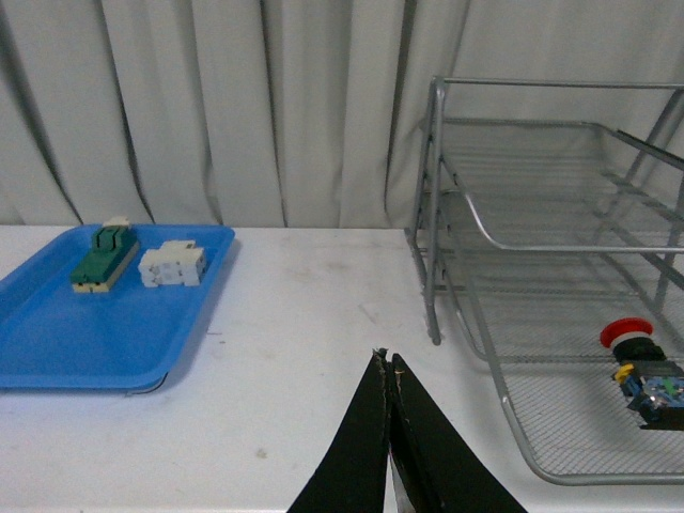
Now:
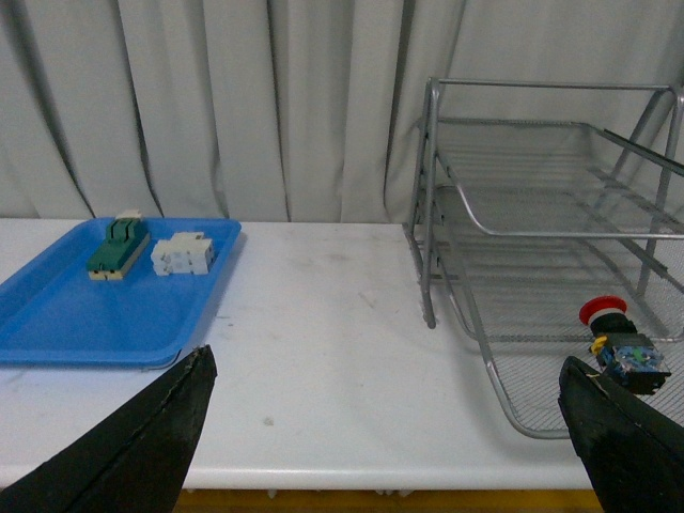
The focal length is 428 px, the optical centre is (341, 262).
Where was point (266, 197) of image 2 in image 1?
[261, 202]
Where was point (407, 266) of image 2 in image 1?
[410, 276]
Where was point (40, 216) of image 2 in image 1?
[24, 222]
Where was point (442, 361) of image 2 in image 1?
[449, 383]
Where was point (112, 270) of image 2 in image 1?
[98, 283]
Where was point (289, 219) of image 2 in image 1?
[285, 225]
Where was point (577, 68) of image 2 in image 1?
[590, 66]
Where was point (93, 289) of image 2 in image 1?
[77, 303]
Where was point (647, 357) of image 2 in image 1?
[679, 389]
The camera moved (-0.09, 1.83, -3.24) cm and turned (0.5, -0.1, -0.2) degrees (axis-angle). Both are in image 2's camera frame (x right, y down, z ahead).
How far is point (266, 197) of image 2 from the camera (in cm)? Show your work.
Match in image 1: (261, 202)
Lens distortion: small
Without the rotation = (261, 202) rotated by (-0.5, 0.1, 0.2) degrees = (262, 206)
Parallax in y = 206 - 197 = 9 px, too small to triangulate
Depth by eye: about 69.7 cm
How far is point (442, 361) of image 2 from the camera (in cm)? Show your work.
Match in image 1: (449, 383)
Lens distortion: small
Without the rotation = (449, 383) rotated by (-0.5, 0.1, 0.2) degrees = (450, 387)
Parallax in y = 387 - 361 = 26 px
Pixels from centre = 387 - 262 = 125 px
Depth = (focal length * move down - pixels from centre * move ahead) / parallax = (428 * 1.83 - 125 * (-3.24)) / 26 = (783.24 - (-405)) / 26 = 1188.24 / 26 = 45.7 cm
